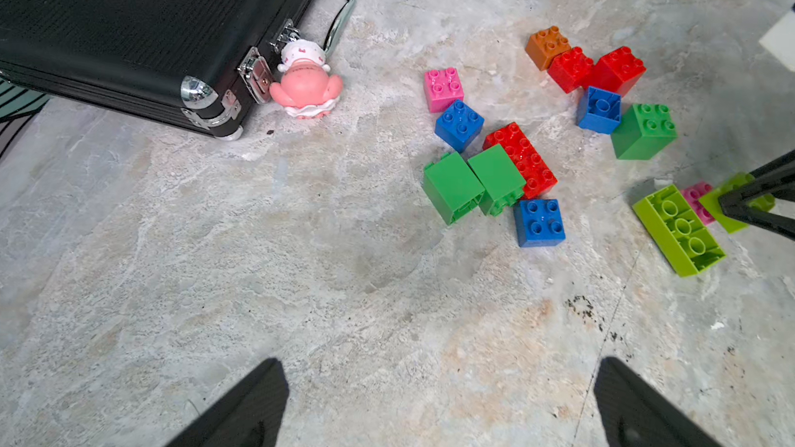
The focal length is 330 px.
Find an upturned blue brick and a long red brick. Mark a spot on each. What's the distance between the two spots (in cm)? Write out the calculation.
Upturned blue brick: pixel (599, 110), depth ~ 30.5 cm
Long red brick: pixel (522, 158), depth ~ 28.0 cm
Difference in the image plane ~ 8.9 cm
Depth difference = 30.5 - 28.0 = 2.5 cm
Distance = sqrt(difference in the image plane**2 + depth difference**2) = sqrt(8.9**2 + 2.5**2) = 9.2 cm
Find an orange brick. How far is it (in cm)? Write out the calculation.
Location: (548, 45)
Edges: (531, 58), (561, 34)
Span in pixels = sqrt((561 - 531)**2 + (58 - 34)**2) = 38 px
Physical span ~ 3.8 cm
Distance = focal length * physical span / span in pixels = 330 * 3.8 / 38 = 33.0 cm
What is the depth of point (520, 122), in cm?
31.8
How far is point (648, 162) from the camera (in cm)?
31.2
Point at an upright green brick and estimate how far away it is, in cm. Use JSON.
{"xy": [644, 130], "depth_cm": 27.8}
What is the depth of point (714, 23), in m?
0.406
